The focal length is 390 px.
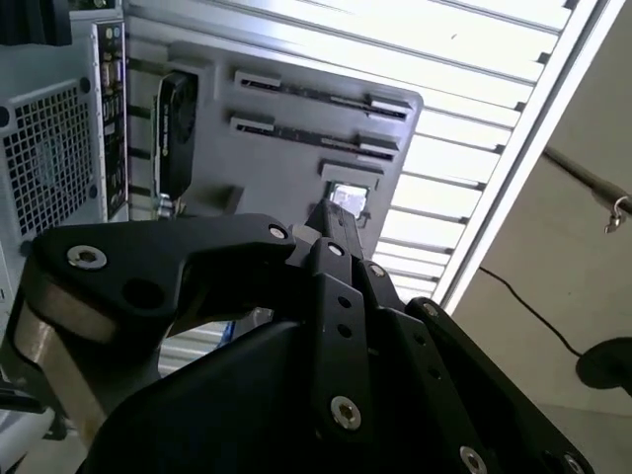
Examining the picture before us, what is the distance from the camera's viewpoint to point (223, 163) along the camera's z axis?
361 mm

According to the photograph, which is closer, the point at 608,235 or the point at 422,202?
the point at 422,202

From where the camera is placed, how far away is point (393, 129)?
34.5 cm

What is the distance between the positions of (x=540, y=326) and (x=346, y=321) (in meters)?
1.827

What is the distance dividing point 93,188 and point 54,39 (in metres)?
0.135

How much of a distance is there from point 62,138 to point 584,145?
4.553ft

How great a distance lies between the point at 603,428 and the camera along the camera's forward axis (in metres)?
1.886

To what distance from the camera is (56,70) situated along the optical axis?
22.9 cm

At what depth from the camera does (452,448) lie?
0.063 meters

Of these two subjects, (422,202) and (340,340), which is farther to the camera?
(422,202)

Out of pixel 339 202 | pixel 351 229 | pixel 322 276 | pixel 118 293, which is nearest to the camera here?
pixel 118 293

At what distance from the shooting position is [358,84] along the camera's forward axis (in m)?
0.325

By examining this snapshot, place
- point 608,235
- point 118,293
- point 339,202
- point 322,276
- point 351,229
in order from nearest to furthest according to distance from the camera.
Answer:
point 118,293
point 322,276
point 351,229
point 339,202
point 608,235

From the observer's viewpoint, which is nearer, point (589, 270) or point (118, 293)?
point (118, 293)

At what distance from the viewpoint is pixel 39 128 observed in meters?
0.225

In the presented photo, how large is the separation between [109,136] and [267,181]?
0.137 metres

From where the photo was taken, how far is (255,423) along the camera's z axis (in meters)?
0.062

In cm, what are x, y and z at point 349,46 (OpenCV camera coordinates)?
(2.8, -15.4, 31.6)

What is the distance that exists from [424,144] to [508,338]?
1562 mm

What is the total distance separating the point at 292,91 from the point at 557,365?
1.937 meters

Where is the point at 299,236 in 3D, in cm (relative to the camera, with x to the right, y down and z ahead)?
(-0.5, 0.0, 12.6)

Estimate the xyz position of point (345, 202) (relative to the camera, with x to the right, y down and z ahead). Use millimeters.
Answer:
(29, -32, 371)

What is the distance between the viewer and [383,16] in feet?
1.002
